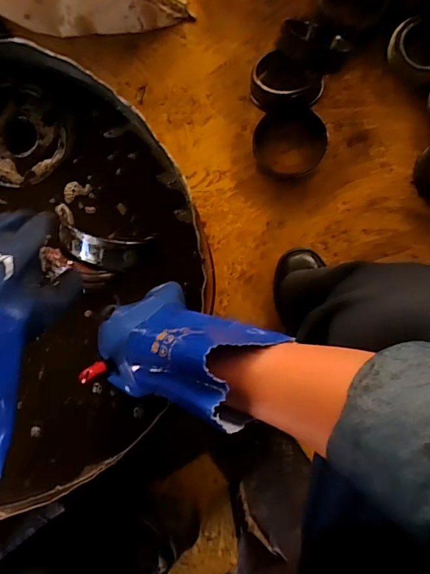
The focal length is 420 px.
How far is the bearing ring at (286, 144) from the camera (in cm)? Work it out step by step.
Edge pixels: (252, 144), (328, 144)
Real size: about 13.8 cm
Apparent size = 328 - 252 = 76 px
Depth = focal length * real size / apparent size = 420 * 13.8 / 76 = 76.3 cm
